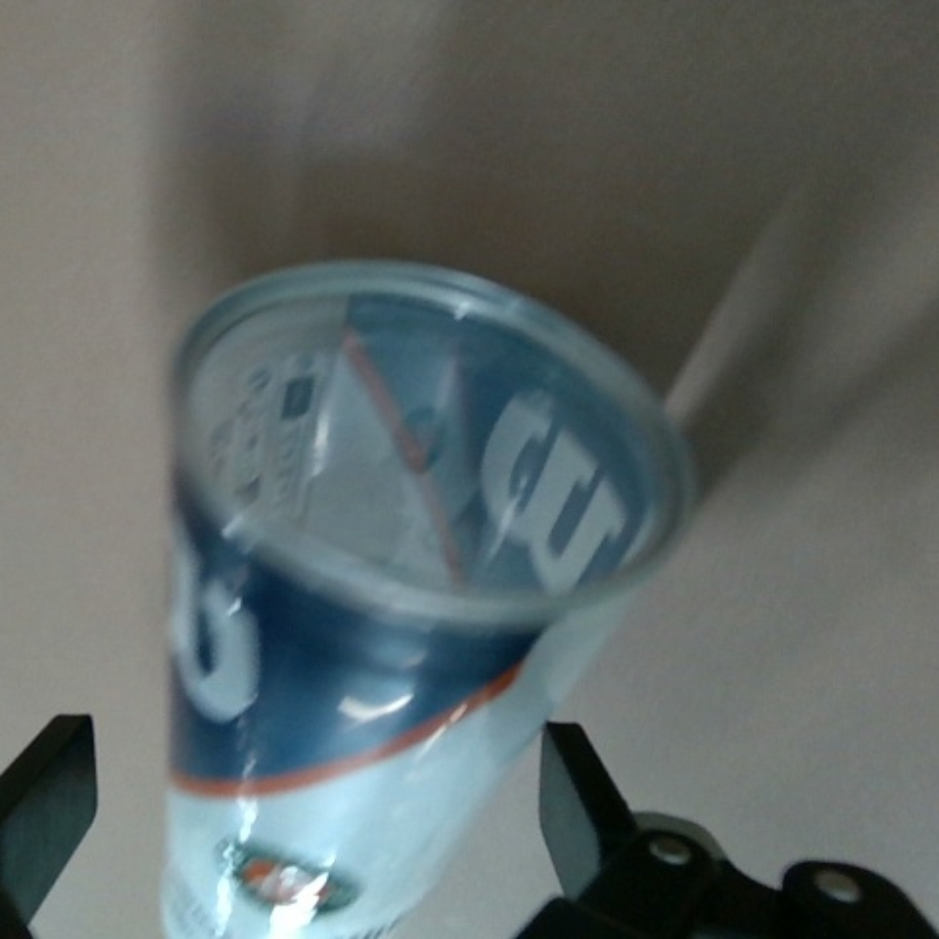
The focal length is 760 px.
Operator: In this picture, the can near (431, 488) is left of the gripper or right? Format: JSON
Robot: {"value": "right"}
